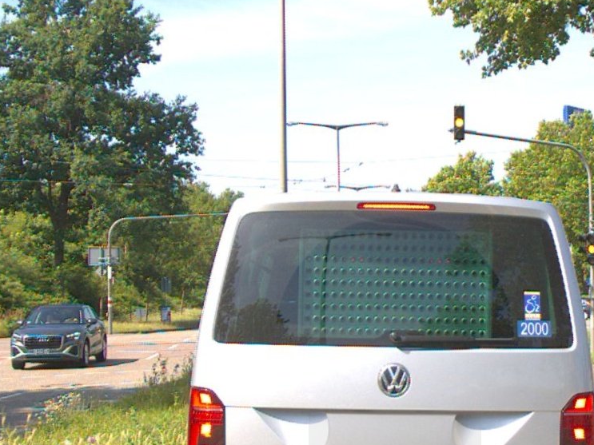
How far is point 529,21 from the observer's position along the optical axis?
82.9 ft

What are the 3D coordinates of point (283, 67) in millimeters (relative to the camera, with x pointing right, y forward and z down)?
(-308, 31998, -3605)

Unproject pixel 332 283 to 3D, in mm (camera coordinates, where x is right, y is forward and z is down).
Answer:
(154, 5438, 245)

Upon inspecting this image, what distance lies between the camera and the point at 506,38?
24619 millimetres

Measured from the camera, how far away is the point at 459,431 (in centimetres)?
534

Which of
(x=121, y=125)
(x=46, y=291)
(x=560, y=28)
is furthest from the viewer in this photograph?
(x=121, y=125)

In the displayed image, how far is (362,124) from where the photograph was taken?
6808 centimetres

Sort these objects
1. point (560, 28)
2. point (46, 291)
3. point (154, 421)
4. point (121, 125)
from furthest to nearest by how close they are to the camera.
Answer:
1. point (121, 125)
2. point (46, 291)
3. point (560, 28)
4. point (154, 421)

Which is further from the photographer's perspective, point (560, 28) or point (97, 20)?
point (97, 20)

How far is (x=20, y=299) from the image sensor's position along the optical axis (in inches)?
2380

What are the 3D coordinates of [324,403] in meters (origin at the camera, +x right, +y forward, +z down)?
(0.12, 5.34, 0.71)

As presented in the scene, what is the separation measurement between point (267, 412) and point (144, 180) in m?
73.9

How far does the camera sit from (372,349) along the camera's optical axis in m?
5.39

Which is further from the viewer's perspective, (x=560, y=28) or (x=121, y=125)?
(x=121, y=125)

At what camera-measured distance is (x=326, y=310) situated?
5507 mm

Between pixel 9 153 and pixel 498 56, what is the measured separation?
53916mm

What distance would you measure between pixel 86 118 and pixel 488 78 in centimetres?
5418

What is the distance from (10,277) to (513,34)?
45.9 metres

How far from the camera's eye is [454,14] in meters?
26.0

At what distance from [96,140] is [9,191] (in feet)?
23.2

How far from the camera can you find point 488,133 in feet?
105

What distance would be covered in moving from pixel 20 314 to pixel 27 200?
23123 mm
